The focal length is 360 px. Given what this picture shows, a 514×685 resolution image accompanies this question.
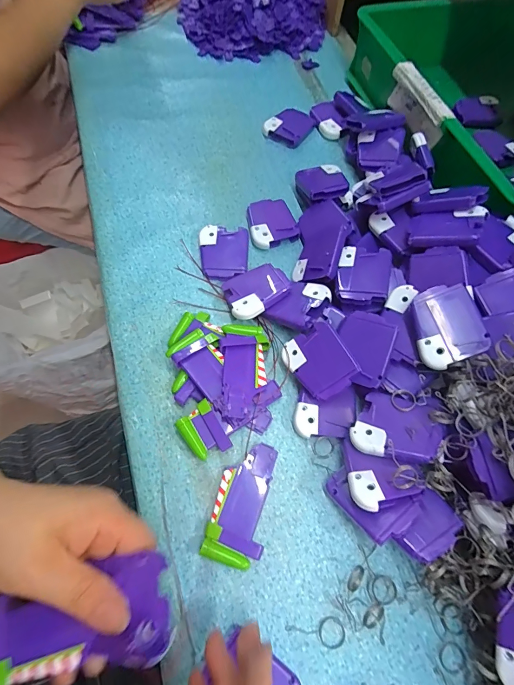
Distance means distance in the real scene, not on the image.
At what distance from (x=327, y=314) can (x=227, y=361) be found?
0.100m

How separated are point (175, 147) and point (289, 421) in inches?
14.22

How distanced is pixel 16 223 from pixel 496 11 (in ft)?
2.620

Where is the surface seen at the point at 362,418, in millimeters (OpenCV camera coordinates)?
(85, 61, 290)

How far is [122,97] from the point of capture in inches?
19.19

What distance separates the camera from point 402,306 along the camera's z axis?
31.3 centimetres

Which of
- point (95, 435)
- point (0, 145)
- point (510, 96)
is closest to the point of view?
point (95, 435)

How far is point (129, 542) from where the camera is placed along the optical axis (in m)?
0.220

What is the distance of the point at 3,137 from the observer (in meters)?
0.562

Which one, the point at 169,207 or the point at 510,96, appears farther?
the point at 510,96

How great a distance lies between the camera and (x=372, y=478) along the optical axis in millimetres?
264

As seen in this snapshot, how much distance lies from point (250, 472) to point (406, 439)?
0.124 meters

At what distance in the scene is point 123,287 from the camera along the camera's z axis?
0.362m

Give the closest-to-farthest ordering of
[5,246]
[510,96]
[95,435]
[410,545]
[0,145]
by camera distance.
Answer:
[410,545], [95,435], [510,96], [0,145], [5,246]

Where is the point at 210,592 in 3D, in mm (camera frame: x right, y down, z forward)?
(-34, 181, 260)

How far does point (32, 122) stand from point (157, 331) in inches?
19.57

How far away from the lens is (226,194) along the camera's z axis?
418 millimetres

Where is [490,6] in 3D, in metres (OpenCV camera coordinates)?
(0.306, -0.439, 0.469)

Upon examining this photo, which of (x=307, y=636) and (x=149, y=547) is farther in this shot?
(x=307, y=636)

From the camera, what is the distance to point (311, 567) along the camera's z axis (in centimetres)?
27.1

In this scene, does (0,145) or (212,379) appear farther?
(0,145)

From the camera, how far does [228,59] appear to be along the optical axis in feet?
1.698

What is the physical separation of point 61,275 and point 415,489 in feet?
2.688
